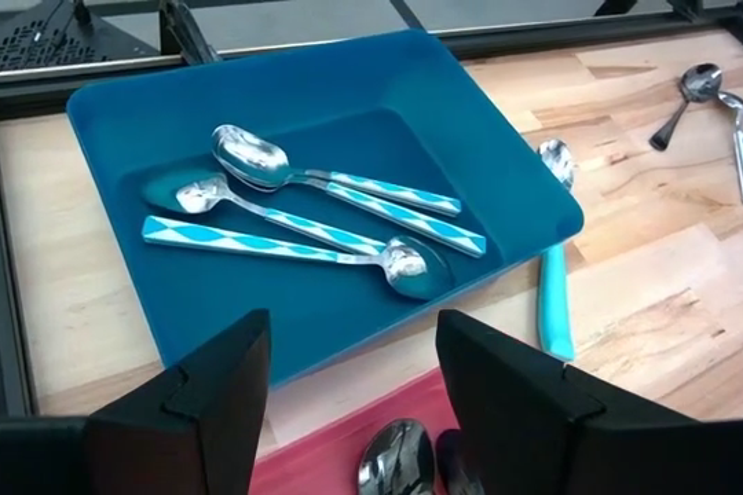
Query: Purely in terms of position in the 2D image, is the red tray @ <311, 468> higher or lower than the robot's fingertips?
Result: lower
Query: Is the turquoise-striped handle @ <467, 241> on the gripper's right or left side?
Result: right
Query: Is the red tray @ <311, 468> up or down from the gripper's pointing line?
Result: down
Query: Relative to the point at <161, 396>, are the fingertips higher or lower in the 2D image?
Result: higher
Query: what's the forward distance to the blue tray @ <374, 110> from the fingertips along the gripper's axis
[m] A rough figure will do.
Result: 0.29 meters
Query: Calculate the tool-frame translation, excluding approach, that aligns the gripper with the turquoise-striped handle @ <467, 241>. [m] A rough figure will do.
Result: 0.10 meters to the right, 0.04 meters down
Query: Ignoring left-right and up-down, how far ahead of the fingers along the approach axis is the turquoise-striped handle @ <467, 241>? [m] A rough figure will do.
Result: 0.20 meters
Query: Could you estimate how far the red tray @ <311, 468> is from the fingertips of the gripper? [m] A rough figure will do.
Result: 0.16 meters
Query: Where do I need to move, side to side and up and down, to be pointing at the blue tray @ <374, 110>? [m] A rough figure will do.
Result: 0.04 meters to the right, 0.04 meters up
